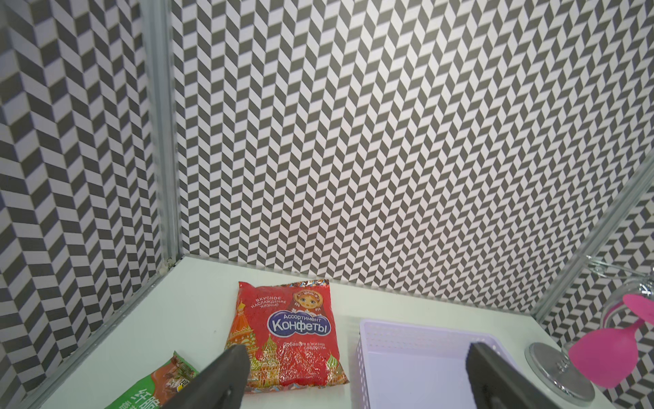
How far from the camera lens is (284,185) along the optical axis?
1.863 feet

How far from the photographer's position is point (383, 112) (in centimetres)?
50.3

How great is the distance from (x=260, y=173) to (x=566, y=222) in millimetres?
884

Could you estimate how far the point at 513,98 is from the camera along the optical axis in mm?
507

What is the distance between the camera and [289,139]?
51.6 cm

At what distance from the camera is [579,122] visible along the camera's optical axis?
0.545 metres

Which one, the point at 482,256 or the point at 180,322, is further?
the point at 482,256

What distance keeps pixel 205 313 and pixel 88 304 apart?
177mm

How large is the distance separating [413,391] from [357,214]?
1.246 ft

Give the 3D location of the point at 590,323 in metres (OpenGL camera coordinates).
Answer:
(0.767, -0.306, -0.716)

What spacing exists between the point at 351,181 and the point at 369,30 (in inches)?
11.25

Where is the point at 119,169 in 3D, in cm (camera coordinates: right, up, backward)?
(-39.4, 8.1, -39.8)

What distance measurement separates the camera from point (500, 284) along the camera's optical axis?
0.767 meters

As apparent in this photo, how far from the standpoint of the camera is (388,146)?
1.779 ft

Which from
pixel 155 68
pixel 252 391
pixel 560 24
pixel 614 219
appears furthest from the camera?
pixel 614 219

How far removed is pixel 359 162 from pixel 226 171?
31.5 centimetres

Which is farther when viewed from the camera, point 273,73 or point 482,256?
point 482,256

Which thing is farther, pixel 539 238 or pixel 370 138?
pixel 539 238

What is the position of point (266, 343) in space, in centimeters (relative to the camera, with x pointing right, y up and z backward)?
(-13.9, -20.4, -40.0)

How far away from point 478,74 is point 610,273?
71.3cm

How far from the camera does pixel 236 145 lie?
51.0 cm

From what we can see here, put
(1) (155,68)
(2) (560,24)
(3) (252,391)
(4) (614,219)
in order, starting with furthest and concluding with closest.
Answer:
(4) (614,219), (2) (560,24), (1) (155,68), (3) (252,391)

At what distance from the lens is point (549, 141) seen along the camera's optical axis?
56.3 cm
